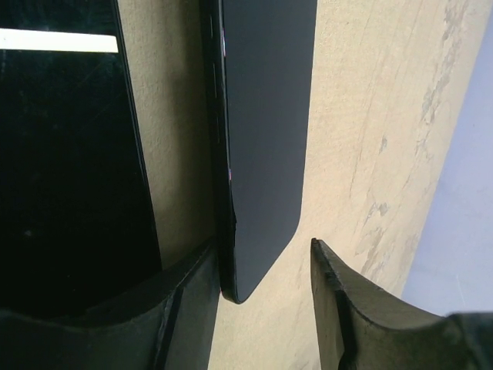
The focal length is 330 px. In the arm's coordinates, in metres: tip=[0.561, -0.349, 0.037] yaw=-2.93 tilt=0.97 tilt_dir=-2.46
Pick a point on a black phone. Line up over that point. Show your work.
Black phone: pixel (256, 32)
Where the gripper would land: (262, 240)
Error right in the picture ≈ -0.004 m
Error up in the picture ≈ 0.086 m
Picture right, in the arm's axes = (cos(yaw), sin(yaw)) = (cos(-2.93), sin(-2.93)) = (-0.978, -0.210)
Picture up, in the arm's axes = (-sin(yaw), cos(yaw)) = (0.210, -0.978)
Move = error right · picture right + error up · picture up = -0.004 · (-0.978, -0.210) + 0.086 · (0.210, -0.978) = (0.022, -0.083) m
New position = tip + move = (0.561, -0.349) + (0.022, -0.083) = (0.583, -0.432) m
Distance to move = √(0.022² + (-0.083)²) = 0.086 m
Lined up before moving (within 0.02 m)? 0.086 ≥ 0.02, so no
